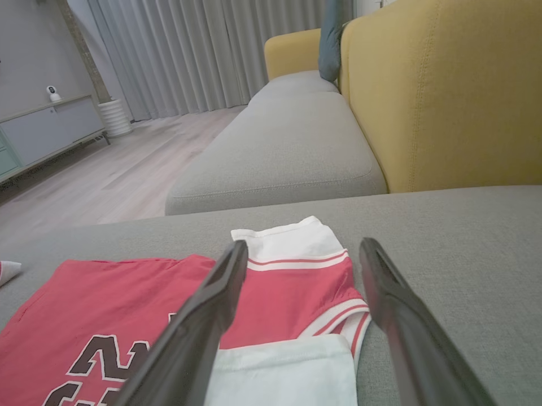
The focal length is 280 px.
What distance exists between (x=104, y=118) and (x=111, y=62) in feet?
3.52

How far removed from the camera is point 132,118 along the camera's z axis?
4101 mm

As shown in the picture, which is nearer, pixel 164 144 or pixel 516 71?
pixel 516 71

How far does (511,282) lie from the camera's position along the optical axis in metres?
0.24

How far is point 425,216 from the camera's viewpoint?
368 millimetres

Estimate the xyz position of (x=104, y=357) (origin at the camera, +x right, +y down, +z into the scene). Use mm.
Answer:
(-163, 152, 273)

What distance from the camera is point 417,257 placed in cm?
29.7

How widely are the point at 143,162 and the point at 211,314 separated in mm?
2438

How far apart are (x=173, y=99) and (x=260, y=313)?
4.11m

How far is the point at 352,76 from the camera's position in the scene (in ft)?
4.22

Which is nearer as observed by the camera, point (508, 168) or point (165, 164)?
point (508, 168)

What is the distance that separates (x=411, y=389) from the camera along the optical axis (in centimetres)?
5.5

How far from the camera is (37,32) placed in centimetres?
282.3

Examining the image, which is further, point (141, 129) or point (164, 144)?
point (141, 129)

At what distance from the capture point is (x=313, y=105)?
123.6cm

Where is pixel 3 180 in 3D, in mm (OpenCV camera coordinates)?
(-1839, -155, 2044)

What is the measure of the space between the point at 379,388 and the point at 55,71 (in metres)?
3.81
